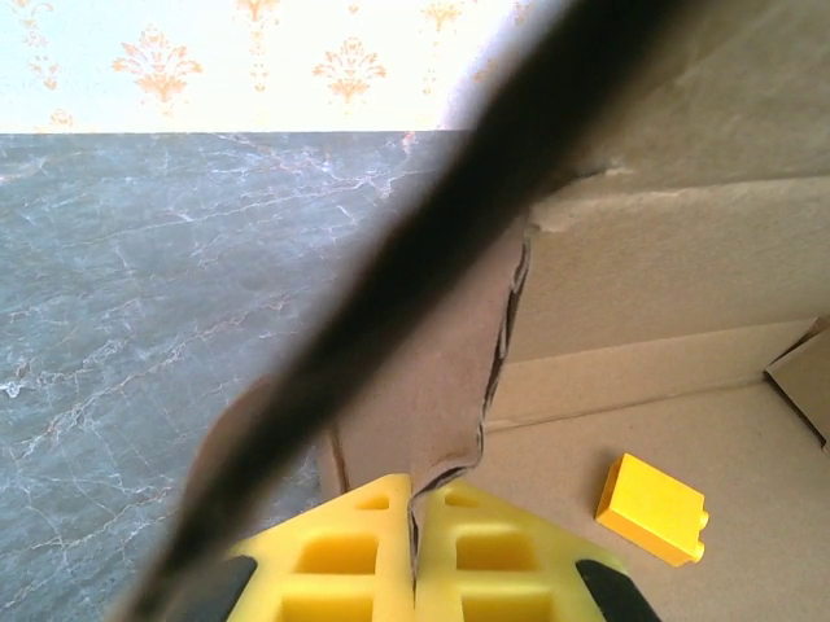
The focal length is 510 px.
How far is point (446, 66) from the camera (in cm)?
43.5
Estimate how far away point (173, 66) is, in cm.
37.2
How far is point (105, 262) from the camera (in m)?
0.287
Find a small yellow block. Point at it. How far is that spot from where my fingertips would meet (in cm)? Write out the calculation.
Where the fingertips would meet: pixel (415, 500), depth ≈ 9.4 cm
Small yellow block: pixel (654, 508), depth ≈ 22.0 cm
Forward = object depth - fingertip depth = 22.0 - 9.4 = 12.6 cm
Right of the fingertips ≈ 10.6 cm
Down from the fingertips ≈ 5.1 cm
Total distance = √(forward² + right² + down²) = √(12.6² + 10.6² + 5.1²) = 17.2 cm
